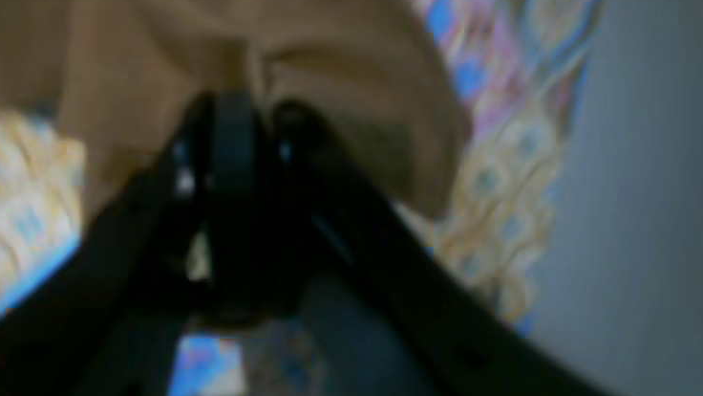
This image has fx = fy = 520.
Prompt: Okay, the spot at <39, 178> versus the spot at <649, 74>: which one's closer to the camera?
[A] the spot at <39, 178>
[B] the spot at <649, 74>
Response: [A]

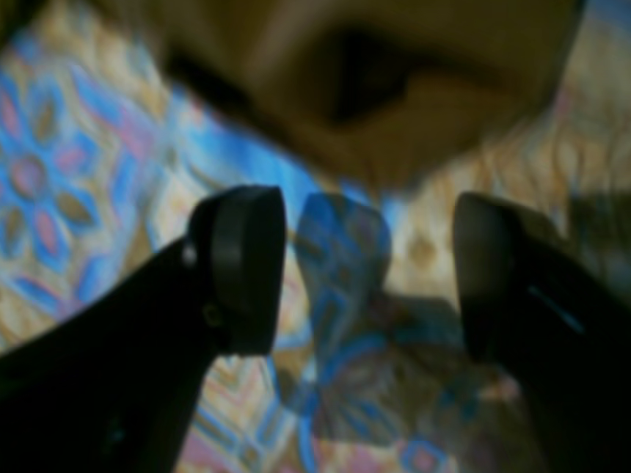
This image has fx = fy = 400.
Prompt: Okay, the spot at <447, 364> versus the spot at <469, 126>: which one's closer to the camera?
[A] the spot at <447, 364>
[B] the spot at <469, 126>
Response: [B]

